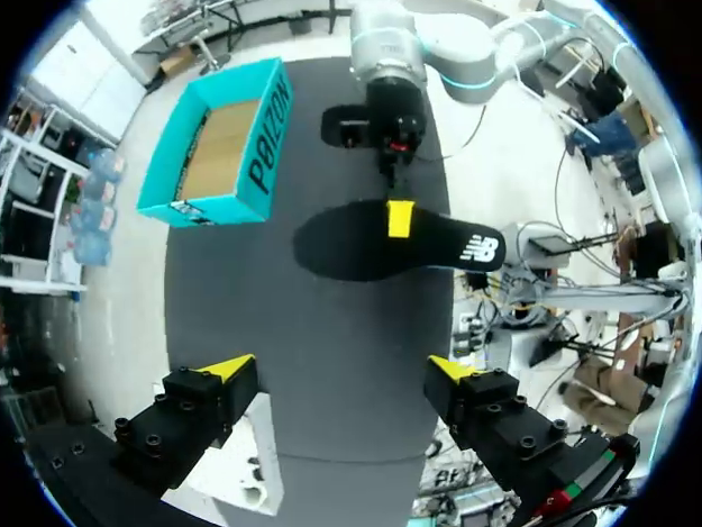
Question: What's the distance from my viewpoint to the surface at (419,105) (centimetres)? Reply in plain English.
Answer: I'd say 20.5 centimetres.

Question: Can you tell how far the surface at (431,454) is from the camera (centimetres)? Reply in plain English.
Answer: 111.5 centimetres.

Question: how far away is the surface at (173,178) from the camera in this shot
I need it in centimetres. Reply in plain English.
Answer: Looks like 46.3 centimetres.

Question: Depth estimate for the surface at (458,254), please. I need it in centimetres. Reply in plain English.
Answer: Its depth is about 25.5 centimetres.

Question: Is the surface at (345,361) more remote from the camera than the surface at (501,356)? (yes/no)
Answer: No.

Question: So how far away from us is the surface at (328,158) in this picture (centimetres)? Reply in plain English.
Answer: I'd say 51.5 centimetres.

